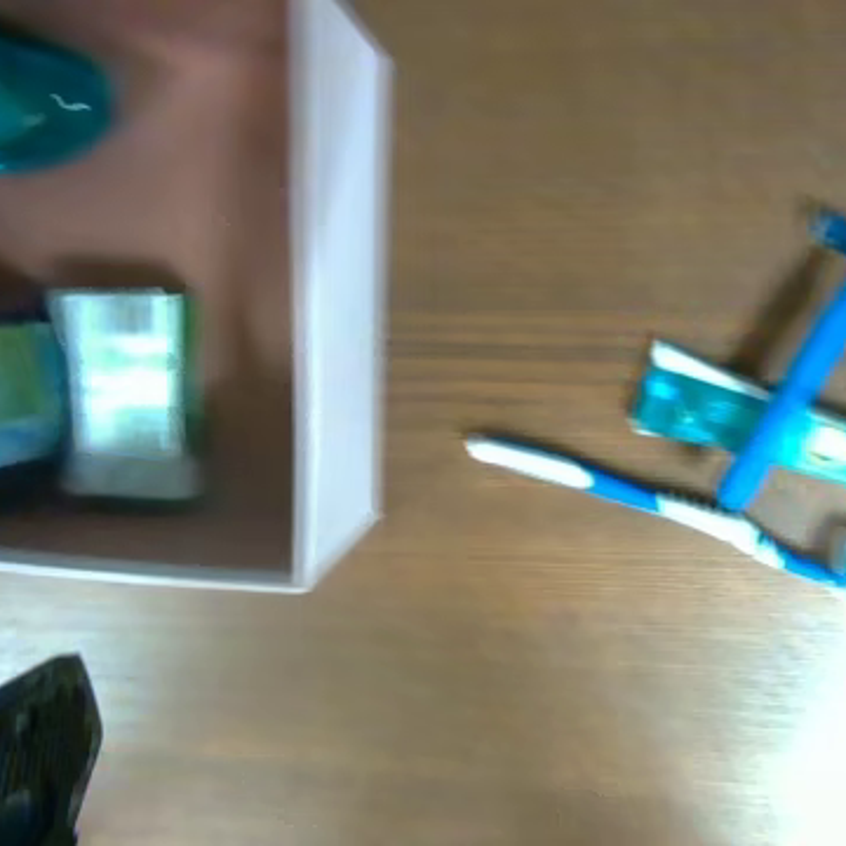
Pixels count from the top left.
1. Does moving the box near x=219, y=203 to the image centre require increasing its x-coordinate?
Yes.
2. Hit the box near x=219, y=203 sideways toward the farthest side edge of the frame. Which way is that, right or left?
Right.
